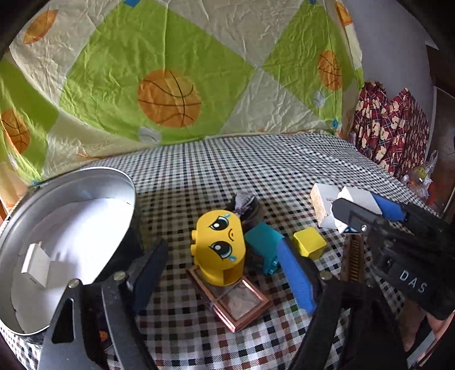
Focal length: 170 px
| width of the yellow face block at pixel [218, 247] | 4.1 cm |
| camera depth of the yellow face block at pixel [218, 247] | 12.7 cm |
